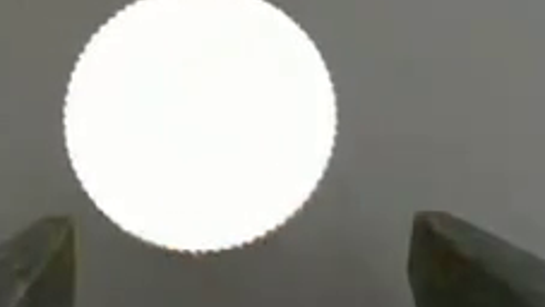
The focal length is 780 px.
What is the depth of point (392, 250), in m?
0.135
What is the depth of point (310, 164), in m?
0.079
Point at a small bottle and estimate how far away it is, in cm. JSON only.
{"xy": [200, 118], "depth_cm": 7.9}
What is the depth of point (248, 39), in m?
0.080
